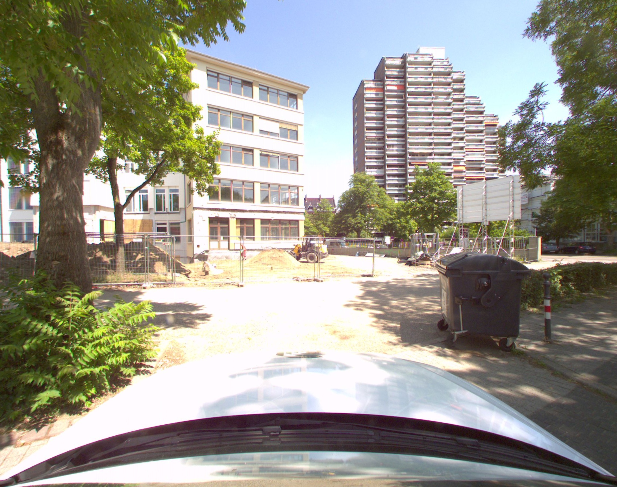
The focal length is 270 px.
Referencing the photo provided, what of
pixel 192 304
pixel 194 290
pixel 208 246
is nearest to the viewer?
pixel 192 304

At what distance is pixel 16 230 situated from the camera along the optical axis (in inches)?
1252

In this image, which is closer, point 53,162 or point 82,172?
point 53,162

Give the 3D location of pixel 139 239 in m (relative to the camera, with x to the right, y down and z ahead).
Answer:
(-6.26, -0.13, 9.79)

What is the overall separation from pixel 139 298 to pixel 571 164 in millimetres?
12540

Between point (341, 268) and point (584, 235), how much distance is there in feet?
159

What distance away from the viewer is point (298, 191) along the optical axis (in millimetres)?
34278

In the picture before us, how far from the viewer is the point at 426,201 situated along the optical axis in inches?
1269

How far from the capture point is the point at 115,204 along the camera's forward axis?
105 feet

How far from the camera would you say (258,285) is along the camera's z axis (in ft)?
36.7

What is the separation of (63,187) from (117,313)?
1.72 m

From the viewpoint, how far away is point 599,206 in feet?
33.9

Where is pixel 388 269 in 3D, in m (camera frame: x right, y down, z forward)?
(5.43, 1.73, 19.04)

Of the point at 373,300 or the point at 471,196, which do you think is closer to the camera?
the point at 373,300

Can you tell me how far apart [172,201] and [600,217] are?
54.3m

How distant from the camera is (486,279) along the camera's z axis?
4140mm

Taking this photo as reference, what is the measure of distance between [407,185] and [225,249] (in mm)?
23464

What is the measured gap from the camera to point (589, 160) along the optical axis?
25.6 feet

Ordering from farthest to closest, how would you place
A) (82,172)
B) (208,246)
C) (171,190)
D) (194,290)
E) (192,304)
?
(171,190)
(208,246)
(194,290)
(192,304)
(82,172)

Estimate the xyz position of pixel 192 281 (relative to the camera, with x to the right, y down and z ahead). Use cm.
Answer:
(-531, 169, 1218)

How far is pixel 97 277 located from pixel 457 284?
12.6 m

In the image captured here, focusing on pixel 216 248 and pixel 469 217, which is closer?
pixel 469 217

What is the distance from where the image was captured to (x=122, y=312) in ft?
9.25
